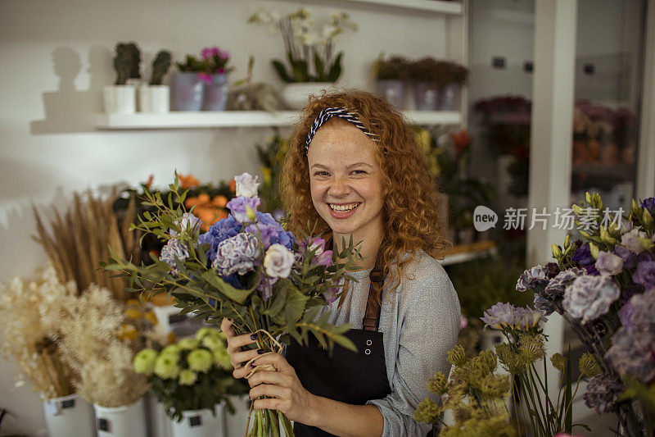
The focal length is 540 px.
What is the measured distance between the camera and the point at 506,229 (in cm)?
308

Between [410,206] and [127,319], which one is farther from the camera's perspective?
[127,319]

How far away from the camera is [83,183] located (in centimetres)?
239

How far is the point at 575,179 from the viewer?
8.83 ft

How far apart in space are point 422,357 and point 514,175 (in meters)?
2.02

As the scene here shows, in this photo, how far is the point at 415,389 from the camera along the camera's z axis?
1.22 m

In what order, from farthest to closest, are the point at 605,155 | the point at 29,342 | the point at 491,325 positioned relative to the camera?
the point at 605,155 > the point at 29,342 > the point at 491,325

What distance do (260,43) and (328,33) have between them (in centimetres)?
36

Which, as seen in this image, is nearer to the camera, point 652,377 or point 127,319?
point 652,377

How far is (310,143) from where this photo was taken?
137cm

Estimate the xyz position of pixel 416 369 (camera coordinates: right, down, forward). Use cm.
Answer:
(20, 34, 121)

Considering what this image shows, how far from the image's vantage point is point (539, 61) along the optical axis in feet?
8.47

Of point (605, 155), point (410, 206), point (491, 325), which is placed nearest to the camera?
point (491, 325)

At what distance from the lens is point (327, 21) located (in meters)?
2.94

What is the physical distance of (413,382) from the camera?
1.22 m

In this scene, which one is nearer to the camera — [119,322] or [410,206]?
[410,206]

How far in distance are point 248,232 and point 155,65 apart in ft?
5.30

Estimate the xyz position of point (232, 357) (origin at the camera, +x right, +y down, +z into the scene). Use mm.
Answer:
(-199, 291, 1129)

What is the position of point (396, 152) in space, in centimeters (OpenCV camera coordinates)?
(17, -16, 134)

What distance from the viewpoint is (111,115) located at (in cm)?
222

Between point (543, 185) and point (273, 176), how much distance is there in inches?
52.2

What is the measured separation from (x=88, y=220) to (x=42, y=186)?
11.4 inches

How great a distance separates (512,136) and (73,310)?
2365mm
